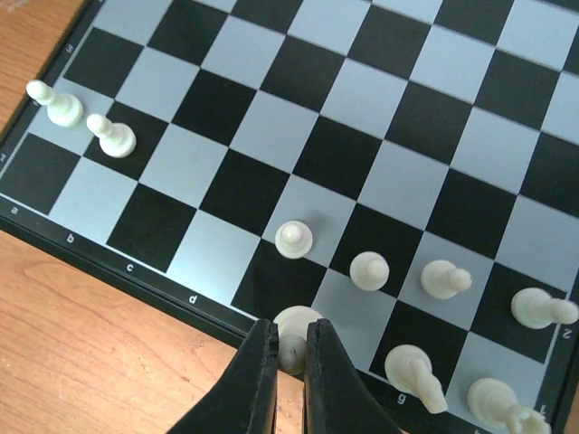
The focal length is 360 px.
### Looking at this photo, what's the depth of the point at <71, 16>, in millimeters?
Approximately 201 mm.

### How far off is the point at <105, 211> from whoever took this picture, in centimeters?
Roughly 16.1 cm from the viewpoint.

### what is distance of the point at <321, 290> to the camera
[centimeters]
The depth is 15.0 cm.

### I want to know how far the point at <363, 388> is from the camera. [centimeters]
About 5.9 cm from the camera.

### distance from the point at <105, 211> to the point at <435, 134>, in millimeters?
About 155 mm.

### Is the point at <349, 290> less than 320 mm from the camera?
yep

